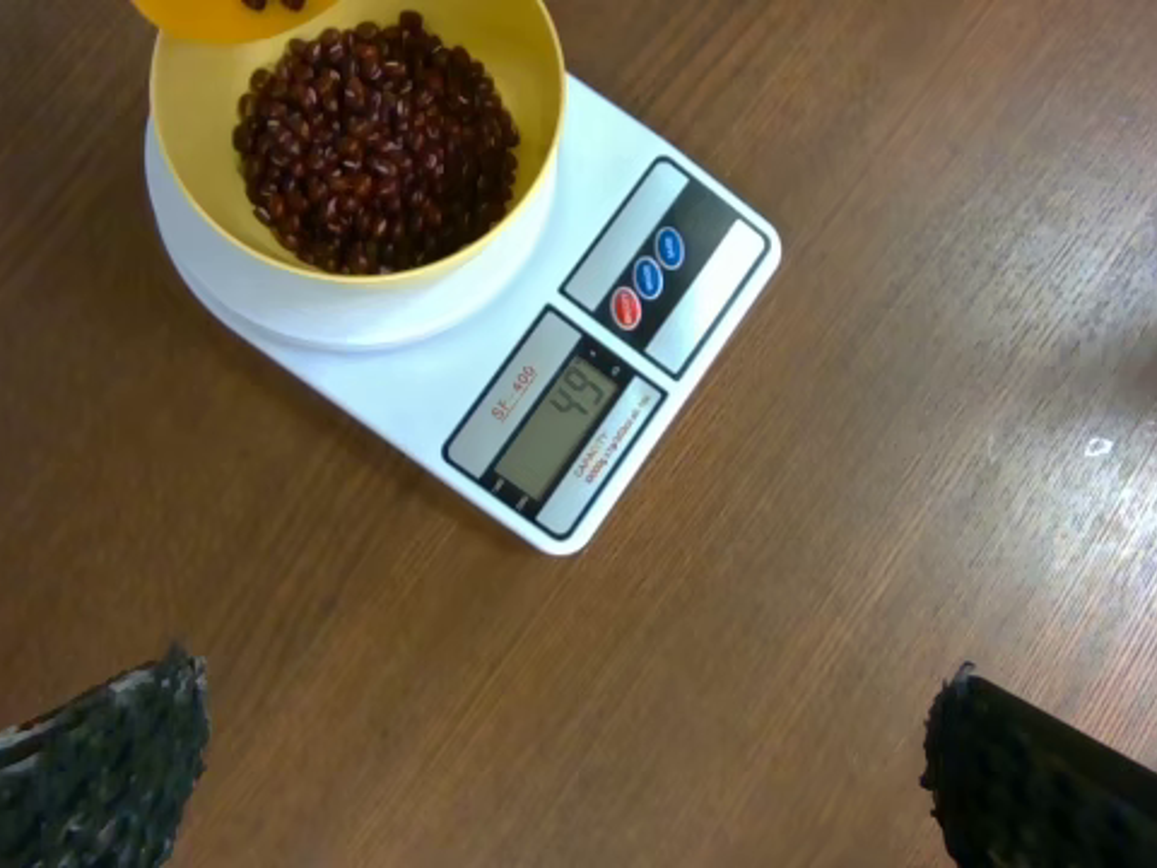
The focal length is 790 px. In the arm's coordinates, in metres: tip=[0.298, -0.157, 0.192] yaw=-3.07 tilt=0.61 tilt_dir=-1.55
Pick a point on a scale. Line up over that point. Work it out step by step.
Scale: pixel (517, 370)
Going straight down, the gripper lands at: (555, 604)
Error right in the picture ≈ -0.016 m
Error up in the picture ≈ 0.084 m
Picture right, in the arm's axes = (cos(yaw), sin(yaw)) = (cos(-3.07), sin(-3.07)) = (-0.997, -0.072)
Picture up, in the arm's axes = (-sin(yaw), cos(yaw)) = (0.072, -0.997)
Move = error right × picture right + error up × picture up = -0.016 × (-0.997, -0.072) + 0.084 × (0.072, -0.997) = (0.022, -0.083) m
Target = tip + move = (0.298, -0.157) + (0.022, -0.083) = (0.320, -0.240) m
Length of the move = √(0.022² + (-0.083)²) = 0.086 m
Already lined up (within 0.02 m)? 0.086 ≥ 0.02, so no
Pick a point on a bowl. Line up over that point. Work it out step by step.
Bowl: pixel (201, 71)
Going straight down, the gripper lands at: (555, 604)
Error right in the picture ≈ -0.114 m
Error up in the picture ≈ 0.165 m
Picture right, in the arm's axes = (cos(yaw), sin(yaw)) = (cos(-3.07), sin(-3.07)) = (-0.997, -0.072)
Picture up, in the arm's axes = (-sin(yaw), cos(yaw)) = (0.072, -0.997)
Move = error right × picture right + error up × picture up = -0.114 × (-0.997, -0.072) + 0.165 × (0.072, -0.997) = (0.126, -0.156) m
Target = tip + move = (0.298, -0.157) + (0.126, -0.156) = (0.424, -0.313) m
Length of the move = √(0.126² + (-0.156)²) = 0.201 m
Already lined up (within 0.02 m)? 0.201 ≥ 0.02, so no
